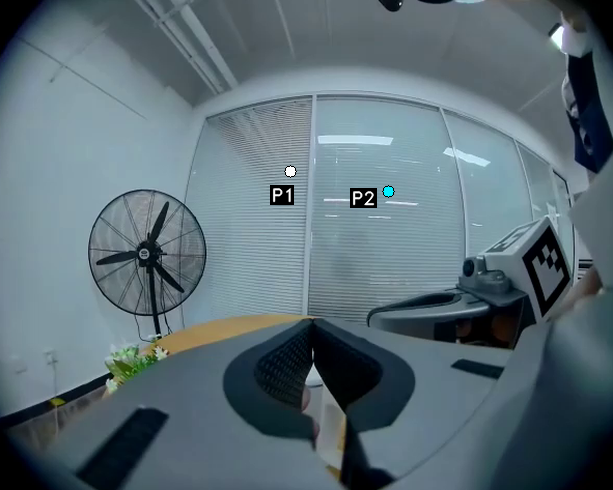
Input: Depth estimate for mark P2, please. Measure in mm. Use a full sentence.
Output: The image puts mark P2 at a depth of 866 millimeters.
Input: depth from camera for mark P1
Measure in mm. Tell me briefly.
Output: The depth of mark P1 is 981 millimeters.
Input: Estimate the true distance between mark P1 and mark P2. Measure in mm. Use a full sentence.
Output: The 3D distance between mark P1 and mark P2 comes to 637 millimeters.
